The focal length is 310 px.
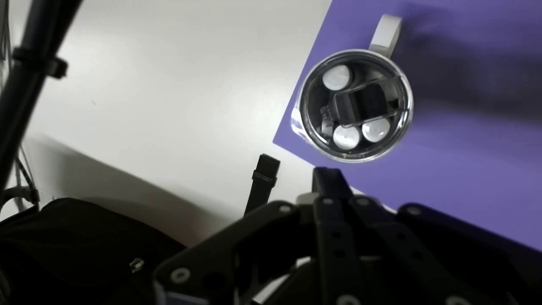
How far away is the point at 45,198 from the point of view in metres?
0.590

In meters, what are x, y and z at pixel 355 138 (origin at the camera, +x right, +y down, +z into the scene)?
(0.058, -0.011, 0.218)

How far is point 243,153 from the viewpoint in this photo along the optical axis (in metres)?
0.399

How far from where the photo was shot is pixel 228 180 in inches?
16.48

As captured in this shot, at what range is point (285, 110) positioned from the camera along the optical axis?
1.192 ft

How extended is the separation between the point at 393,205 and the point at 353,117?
0.158 m

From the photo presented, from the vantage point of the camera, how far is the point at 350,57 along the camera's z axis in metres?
0.226

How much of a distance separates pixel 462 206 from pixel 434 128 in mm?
85

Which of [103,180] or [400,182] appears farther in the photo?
[103,180]

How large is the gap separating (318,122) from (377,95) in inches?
1.92

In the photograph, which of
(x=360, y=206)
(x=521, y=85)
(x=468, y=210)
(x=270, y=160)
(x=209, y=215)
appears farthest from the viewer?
(x=209, y=215)

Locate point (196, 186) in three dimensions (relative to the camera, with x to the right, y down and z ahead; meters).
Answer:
(-0.108, 0.046, 0.443)

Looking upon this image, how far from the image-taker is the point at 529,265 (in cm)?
9.2

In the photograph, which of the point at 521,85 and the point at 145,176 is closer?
the point at 521,85

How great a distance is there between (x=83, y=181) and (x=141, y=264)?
232 millimetres

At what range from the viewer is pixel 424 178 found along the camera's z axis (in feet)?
1.058

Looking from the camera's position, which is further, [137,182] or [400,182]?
[137,182]

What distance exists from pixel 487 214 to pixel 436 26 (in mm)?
190

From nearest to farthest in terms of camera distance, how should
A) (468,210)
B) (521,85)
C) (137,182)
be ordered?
(521,85)
(468,210)
(137,182)

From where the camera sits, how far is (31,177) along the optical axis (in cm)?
59.1

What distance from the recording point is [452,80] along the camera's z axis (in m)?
0.293

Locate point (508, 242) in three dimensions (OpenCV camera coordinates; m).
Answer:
(0.079, 0.029, 0.104)

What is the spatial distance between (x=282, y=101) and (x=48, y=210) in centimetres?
38.9
